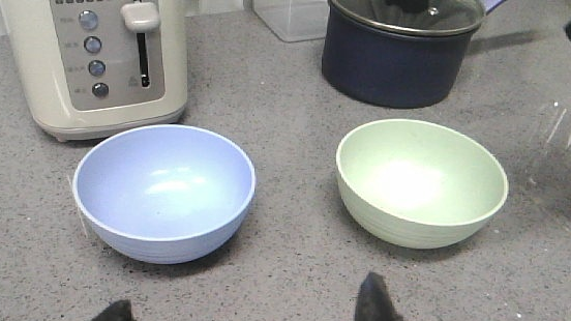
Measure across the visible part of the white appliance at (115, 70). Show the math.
Actual size ≈ 14.3 cm
Edges: (19, 70), (186, 70)
Size in the image = 186 - 19 = 167 px
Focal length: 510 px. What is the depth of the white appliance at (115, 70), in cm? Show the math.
Distance = focal length × actual size / size in the image = 510 × 14.3 / 167 = 43.7 cm
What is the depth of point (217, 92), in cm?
57.1
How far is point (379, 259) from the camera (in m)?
0.408
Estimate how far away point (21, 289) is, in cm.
36.8
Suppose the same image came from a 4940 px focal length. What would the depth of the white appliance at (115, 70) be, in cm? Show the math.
Distance = focal length × actual size / size in the image = 4940 × 14.3 / 167 = 423.0 cm
